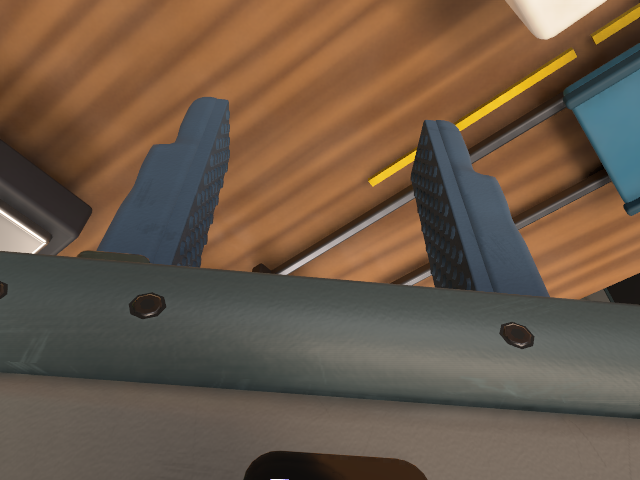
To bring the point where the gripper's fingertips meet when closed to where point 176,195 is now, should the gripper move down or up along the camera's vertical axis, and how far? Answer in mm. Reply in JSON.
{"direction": "down", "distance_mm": 21}

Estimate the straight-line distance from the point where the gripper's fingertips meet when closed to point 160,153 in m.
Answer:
0.053

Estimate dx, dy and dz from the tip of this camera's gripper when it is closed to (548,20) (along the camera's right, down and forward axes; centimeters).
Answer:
(8.6, -5.4, 4.5)

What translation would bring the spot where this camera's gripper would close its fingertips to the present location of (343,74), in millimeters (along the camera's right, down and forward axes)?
(12, -60, 132)

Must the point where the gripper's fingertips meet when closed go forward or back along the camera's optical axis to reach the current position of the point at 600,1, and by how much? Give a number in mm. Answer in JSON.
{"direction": "forward", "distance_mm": 40}

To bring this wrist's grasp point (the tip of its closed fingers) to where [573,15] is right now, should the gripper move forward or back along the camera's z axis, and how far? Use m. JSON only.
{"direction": "forward", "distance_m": 0.043}

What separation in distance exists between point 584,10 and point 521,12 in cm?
2.3

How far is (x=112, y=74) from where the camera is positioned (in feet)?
0.971

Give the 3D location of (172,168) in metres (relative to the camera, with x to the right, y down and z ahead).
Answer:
(-0.033, -0.016, 0.120)

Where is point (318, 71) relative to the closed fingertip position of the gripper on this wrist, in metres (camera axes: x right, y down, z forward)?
(-0.002, -0.062, 0.132)

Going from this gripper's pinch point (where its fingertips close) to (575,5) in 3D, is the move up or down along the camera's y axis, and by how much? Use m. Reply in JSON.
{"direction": "up", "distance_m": 0.058}

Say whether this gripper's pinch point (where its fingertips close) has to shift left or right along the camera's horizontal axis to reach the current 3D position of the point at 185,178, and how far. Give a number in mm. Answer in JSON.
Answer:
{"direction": "left", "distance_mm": 31}

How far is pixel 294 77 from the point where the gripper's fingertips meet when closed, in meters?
0.147

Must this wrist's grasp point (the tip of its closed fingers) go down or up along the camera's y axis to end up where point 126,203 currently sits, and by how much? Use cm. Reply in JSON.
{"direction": "down", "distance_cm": 2.3}

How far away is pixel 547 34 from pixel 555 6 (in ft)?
0.035

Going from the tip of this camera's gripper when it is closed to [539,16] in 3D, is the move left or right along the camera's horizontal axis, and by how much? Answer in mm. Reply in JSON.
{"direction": "right", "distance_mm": 83}

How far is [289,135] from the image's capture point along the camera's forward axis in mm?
318

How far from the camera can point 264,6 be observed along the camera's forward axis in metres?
0.271

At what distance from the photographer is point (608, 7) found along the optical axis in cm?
26.9
